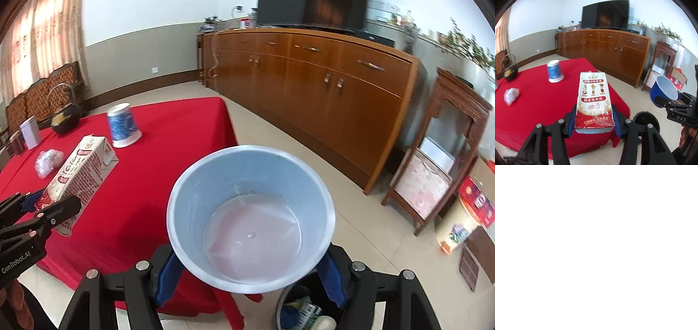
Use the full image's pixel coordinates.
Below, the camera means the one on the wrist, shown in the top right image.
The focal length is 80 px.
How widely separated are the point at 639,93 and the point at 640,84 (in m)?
0.277

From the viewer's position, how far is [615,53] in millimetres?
1040

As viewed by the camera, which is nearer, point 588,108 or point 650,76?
point 588,108

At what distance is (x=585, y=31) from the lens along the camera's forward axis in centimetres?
117.0

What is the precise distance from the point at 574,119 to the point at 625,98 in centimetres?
91.0

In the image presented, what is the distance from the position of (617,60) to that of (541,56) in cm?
245.7

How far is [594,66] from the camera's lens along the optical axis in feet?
4.732

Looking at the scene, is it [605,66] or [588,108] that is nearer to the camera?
[588,108]

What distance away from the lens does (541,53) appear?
202.1 cm

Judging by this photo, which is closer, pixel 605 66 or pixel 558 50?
pixel 605 66

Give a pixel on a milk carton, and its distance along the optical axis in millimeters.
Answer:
(594, 100), 113 millimeters

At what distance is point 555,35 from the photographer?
6.400 ft

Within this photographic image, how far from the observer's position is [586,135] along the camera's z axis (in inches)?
7.78

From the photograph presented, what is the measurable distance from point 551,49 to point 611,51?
226.5cm

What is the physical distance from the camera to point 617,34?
2.870 feet

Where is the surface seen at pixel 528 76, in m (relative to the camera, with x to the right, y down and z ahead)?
(-0.407, -0.062, 0.350)

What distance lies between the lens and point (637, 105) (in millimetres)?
810

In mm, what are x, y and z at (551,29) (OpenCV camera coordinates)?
(-1444, -1925, 1782)
